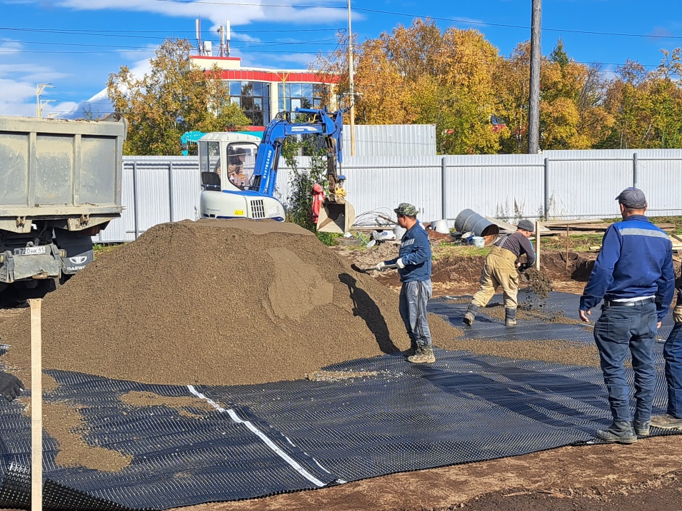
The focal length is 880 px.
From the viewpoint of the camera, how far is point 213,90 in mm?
32802

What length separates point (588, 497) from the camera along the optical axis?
5.13m

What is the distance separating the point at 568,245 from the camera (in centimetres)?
1729

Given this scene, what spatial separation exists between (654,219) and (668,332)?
16.3 meters

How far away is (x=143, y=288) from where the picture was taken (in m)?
9.33

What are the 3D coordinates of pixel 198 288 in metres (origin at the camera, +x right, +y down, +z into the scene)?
(-1.48, 0.34, 9.13)

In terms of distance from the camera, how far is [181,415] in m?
6.82

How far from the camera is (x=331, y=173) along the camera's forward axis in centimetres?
1923

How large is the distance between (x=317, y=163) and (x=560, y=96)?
23.7 meters

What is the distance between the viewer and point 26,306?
1266cm

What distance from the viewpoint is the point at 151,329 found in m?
8.66

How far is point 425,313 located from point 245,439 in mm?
2995

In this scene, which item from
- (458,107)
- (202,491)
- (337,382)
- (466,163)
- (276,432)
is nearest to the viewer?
(202,491)

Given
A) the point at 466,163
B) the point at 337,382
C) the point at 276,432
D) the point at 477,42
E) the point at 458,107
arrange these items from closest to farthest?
the point at 276,432 → the point at 337,382 → the point at 466,163 → the point at 458,107 → the point at 477,42

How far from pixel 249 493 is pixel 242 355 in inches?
128

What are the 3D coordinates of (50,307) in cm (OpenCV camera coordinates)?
(-327, 59, 985)

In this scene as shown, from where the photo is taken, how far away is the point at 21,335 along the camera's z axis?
31.2 ft

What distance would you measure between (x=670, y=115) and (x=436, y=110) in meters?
11.4

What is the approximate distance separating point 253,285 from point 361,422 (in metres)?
2.99

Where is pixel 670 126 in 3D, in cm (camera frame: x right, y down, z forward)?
(1488, -582, 4000)

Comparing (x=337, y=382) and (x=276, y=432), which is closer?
(x=276, y=432)

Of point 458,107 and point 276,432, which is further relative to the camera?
point 458,107

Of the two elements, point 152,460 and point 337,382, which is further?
point 337,382
